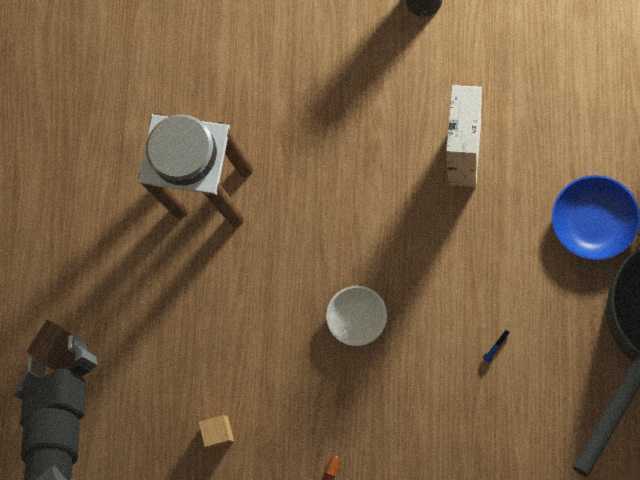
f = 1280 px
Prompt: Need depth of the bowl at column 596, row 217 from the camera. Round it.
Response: 1.7 m.

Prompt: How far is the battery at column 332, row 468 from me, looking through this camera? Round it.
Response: 1.7 m.

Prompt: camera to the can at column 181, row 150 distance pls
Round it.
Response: 1.6 m.

